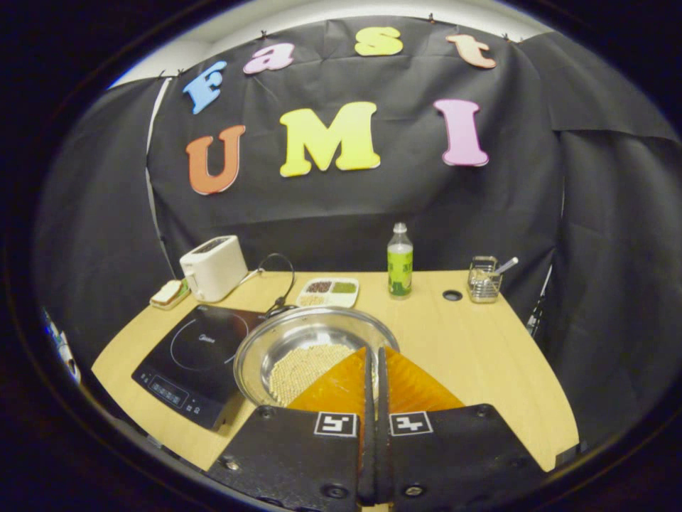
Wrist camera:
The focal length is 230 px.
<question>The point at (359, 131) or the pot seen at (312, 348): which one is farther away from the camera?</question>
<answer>The point at (359, 131).</answer>
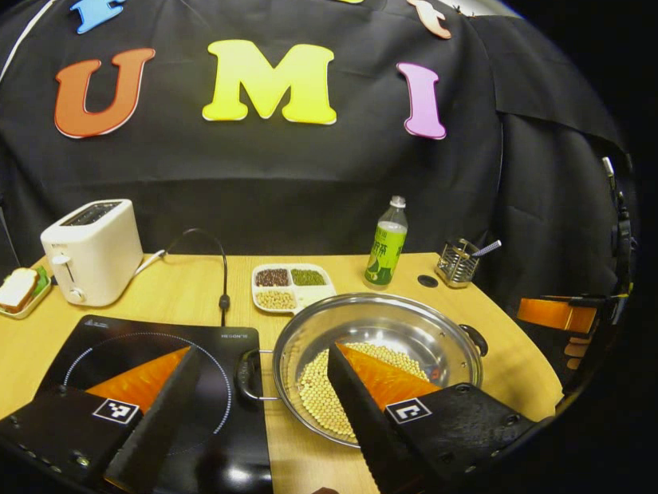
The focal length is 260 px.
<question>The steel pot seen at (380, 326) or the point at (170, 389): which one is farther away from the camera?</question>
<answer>The steel pot seen at (380, 326).</answer>
